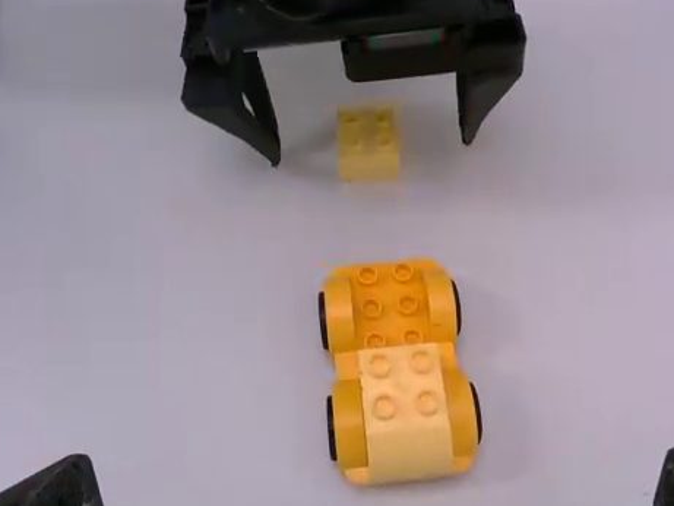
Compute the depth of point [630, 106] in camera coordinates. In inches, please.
About 12.8in from the camera.
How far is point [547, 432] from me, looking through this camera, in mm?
239mm from the camera.
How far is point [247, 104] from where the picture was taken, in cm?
29.9cm.
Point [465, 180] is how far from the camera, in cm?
30.5cm.
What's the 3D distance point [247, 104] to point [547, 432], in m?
About 0.213m apart.
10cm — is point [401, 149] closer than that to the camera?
nope
